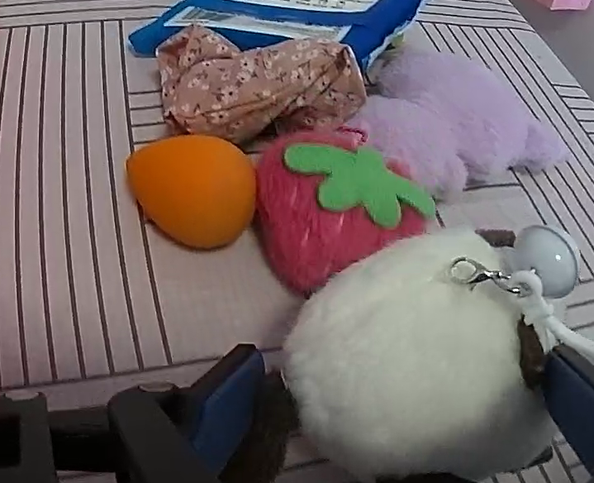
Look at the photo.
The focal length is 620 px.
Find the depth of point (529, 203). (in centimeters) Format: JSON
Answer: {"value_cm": 28.6}
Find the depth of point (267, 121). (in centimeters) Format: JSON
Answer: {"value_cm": 23.0}
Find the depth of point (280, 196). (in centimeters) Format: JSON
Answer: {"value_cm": 21.2}
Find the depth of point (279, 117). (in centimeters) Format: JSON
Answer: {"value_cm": 23.6}
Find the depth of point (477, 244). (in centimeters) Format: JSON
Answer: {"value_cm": 15.7}
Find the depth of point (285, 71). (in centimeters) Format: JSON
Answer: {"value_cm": 22.7}
